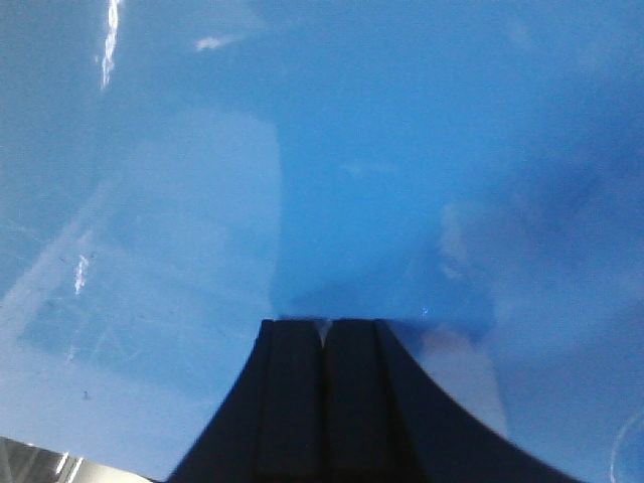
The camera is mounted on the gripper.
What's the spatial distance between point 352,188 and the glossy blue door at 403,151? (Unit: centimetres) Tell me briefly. Going straight from point 352,188 to the glossy blue door at 403,151 covers 1.2 cm.
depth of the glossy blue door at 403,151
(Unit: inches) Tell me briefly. From the lens, the glossy blue door at 403,151 is about 3.6 in away.
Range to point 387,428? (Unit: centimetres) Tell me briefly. Point 387,428 appears at a camera distance of 7.6 cm.
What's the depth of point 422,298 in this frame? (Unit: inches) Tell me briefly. The z-distance from the camera to point 422,298 is 4.3 in.
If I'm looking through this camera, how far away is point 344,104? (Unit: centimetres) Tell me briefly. Point 344,104 has a depth from the camera of 8.6 cm.
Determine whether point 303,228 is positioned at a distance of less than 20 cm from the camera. yes
